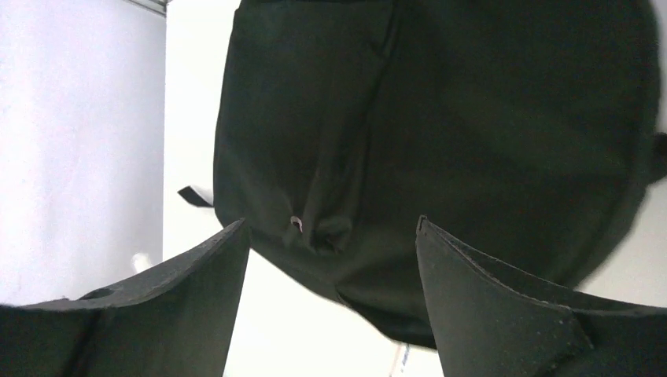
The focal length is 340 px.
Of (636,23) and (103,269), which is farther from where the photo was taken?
(103,269)

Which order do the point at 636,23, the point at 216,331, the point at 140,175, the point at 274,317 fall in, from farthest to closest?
the point at 140,175 → the point at 274,317 → the point at 636,23 → the point at 216,331

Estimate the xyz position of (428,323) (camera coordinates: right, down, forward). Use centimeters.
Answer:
(7.4, 10.9, 27.1)

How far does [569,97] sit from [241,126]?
0.948 feet

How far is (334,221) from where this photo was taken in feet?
0.975

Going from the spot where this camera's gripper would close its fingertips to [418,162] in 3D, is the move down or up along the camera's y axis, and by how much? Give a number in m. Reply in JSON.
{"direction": "up", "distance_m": 0.038}

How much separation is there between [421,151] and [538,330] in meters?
0.222

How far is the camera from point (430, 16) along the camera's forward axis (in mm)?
272

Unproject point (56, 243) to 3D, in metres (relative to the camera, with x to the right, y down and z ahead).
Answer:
(-0.499, 0.097, 0.597)

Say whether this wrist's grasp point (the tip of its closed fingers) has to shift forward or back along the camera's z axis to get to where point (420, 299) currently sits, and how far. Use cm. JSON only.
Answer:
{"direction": "forward", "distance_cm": 11.3}

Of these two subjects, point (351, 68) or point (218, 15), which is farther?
point (218, 15)

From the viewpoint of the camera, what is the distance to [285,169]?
0.316m

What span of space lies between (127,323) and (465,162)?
234mm

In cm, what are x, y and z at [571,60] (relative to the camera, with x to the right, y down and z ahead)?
(14.2, -7.8, 20.3)

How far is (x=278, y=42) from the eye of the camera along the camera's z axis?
34.2cm

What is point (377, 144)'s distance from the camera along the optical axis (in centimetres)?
29.1

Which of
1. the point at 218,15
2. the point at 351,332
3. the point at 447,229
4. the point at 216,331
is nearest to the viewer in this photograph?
the point at 216,331

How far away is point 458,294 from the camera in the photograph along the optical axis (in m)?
0.100

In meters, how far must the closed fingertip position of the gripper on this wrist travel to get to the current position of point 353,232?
0.156

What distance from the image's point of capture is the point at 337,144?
28.9cm

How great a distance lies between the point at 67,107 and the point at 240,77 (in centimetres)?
44.4

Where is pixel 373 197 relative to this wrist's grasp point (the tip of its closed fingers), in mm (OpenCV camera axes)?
(33, -9, 145)

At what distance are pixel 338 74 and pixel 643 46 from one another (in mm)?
203

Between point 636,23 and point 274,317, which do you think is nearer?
point 636,23

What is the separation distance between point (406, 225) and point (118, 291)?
0.750 ft

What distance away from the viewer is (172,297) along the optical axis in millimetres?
78

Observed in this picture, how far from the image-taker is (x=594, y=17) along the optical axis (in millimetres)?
198
